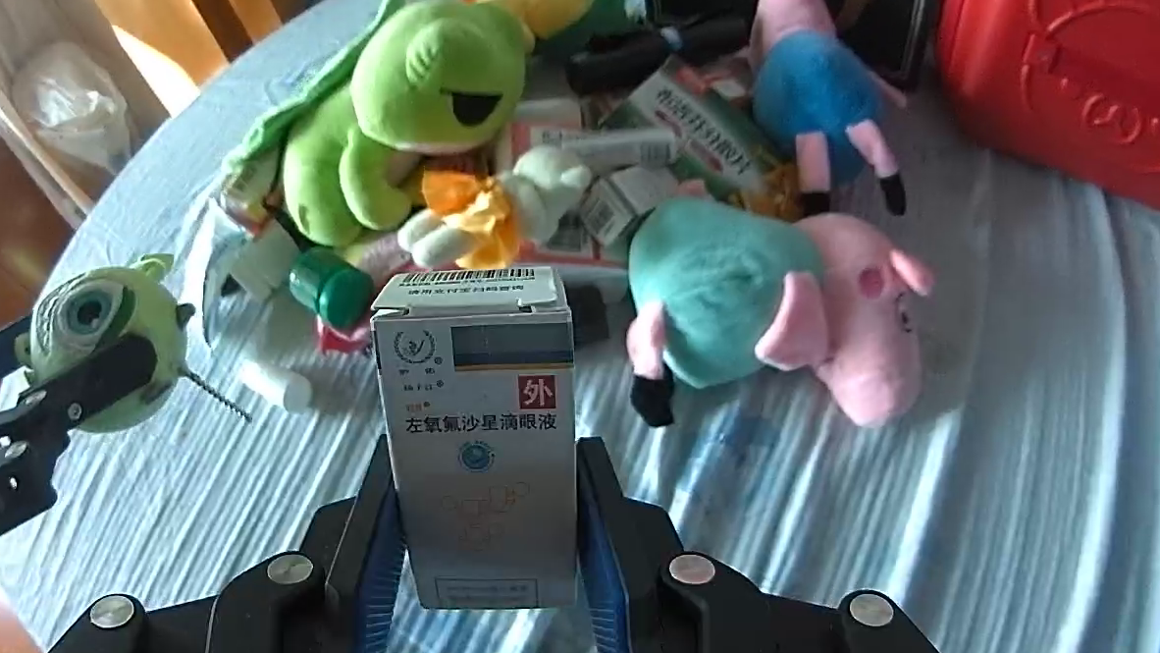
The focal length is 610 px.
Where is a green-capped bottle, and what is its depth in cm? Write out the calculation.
Position in the image: (327, 293)
Opposite edges: (313, 313), (347, 262)
Apparent size = √((347 − 313)² + (313 − 262)²) = 61 px
Actual size ≈ 4.0 cm
Depth = focal length × actual size / apparent size = 610 × 4.0 / 61 = 40.0 cm
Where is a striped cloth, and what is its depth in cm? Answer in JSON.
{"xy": [896, 558], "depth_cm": 26.1}
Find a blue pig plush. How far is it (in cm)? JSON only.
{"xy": [817, 86], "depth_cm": 34.1}
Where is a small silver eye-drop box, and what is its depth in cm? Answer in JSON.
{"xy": [479, 440], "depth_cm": 9.5}
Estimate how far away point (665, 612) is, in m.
0.072
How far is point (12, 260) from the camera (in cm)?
137.2
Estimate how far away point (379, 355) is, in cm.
9.3
